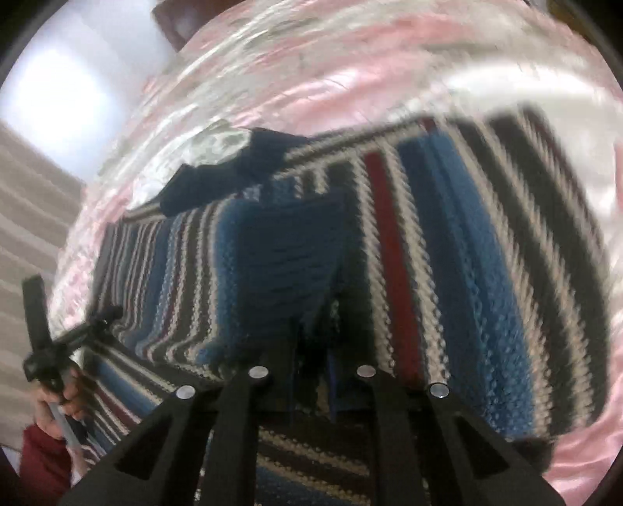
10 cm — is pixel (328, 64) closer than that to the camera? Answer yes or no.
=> no
